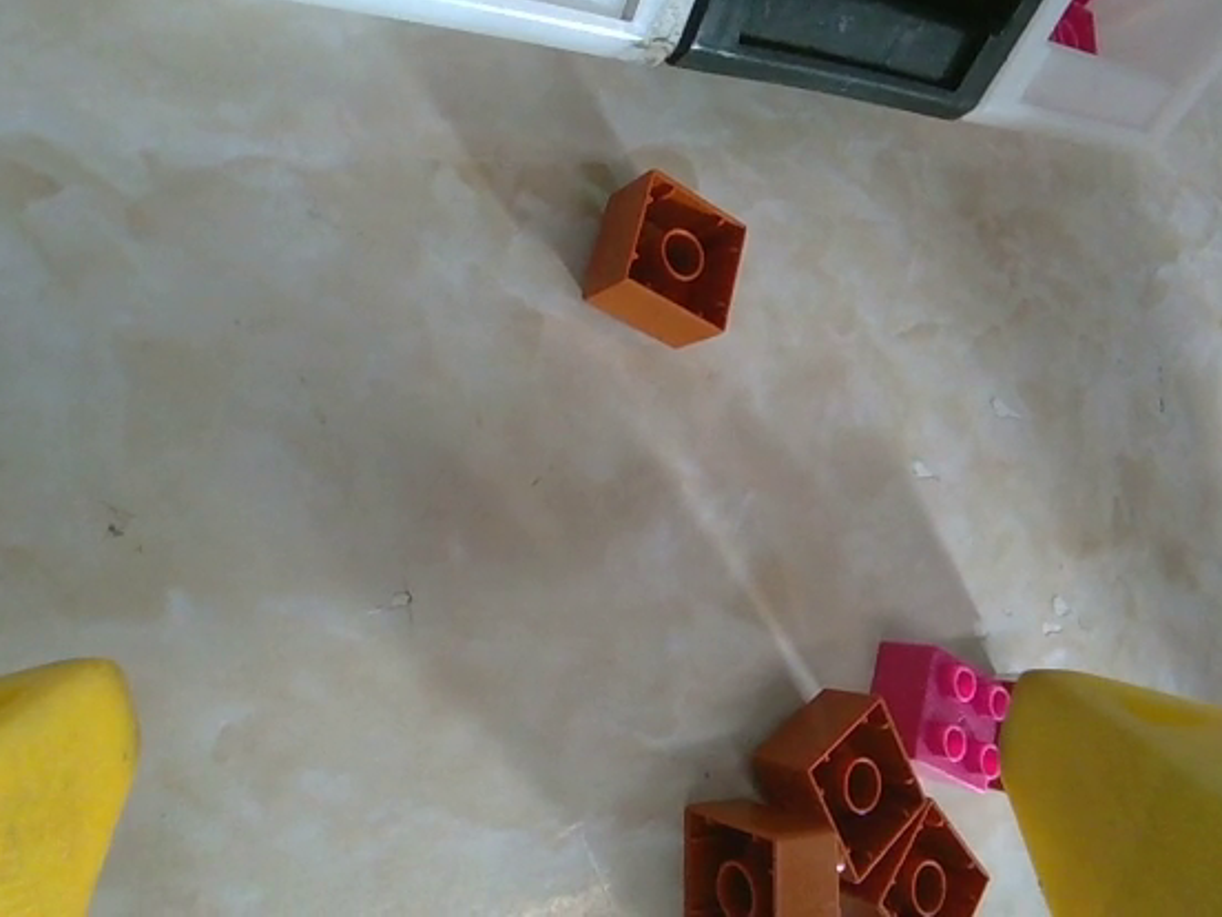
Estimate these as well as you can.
(1) Which side of the frame, left or right, is free of the orange lego at pixel (833, 763)? Answer in JSON.
Solution: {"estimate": "left"}
(2) Sorting by position in the frame with the lowest in the image listed first, which of the orange lego at pixel (833, 763) or the orange-brown lego at pixel (660, 273) comes first? Answer in JSON.
Solution: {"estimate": "the orange lego"}
